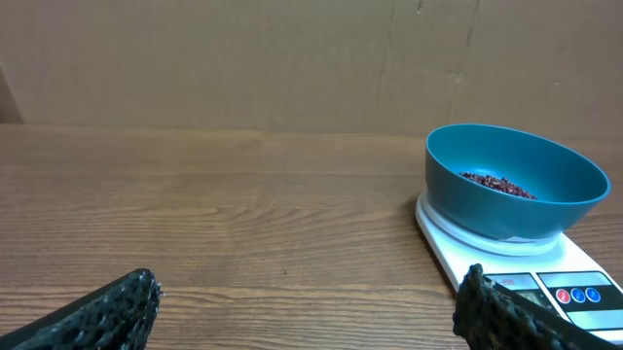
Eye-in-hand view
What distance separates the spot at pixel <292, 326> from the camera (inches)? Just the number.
10.4
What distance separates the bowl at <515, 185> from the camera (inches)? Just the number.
15.2
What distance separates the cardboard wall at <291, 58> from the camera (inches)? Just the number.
21.7
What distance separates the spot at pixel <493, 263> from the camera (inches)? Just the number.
11.9
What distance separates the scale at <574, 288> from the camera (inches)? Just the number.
11.2
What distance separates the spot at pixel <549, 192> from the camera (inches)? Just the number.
14.1
